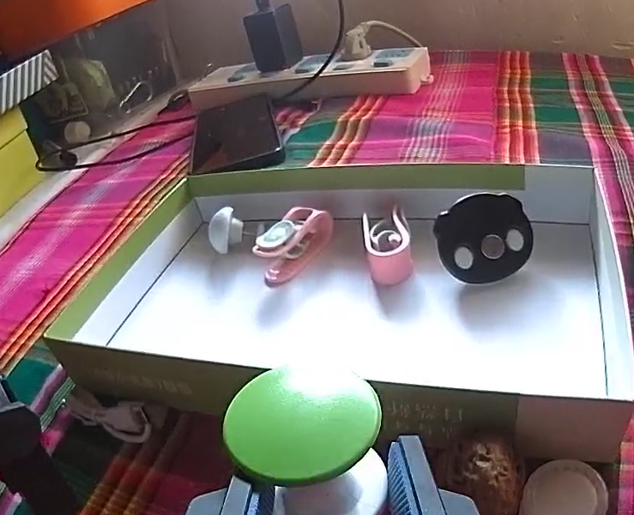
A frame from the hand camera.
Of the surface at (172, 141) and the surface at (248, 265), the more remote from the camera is the surface at (172, 141).
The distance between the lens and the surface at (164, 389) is 8 inches.
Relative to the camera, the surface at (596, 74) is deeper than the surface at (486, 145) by 4 inches.
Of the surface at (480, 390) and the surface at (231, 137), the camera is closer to the surface at (480, 390).
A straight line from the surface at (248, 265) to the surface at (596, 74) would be 15 inches long.
